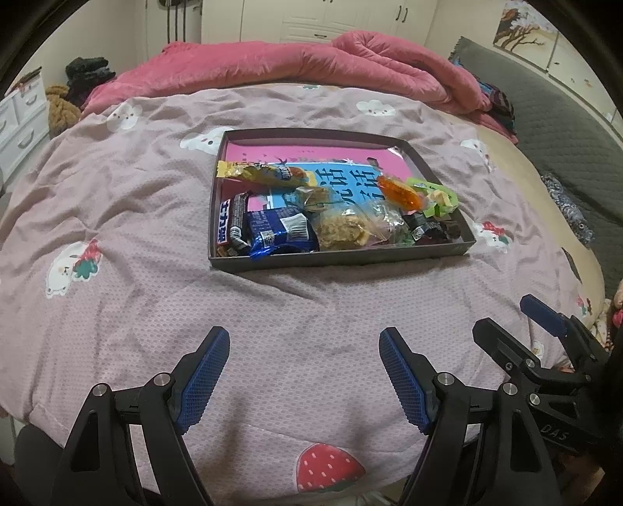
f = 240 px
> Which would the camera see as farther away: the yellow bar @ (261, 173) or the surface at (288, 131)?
surface at (288, 131)
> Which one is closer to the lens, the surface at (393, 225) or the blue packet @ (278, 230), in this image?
blue packet @ (278, 230)
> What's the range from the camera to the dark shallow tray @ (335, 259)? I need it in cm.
21.4
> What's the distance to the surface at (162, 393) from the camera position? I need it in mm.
64
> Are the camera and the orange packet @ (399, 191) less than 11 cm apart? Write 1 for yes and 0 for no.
0
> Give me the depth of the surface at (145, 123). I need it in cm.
33.4
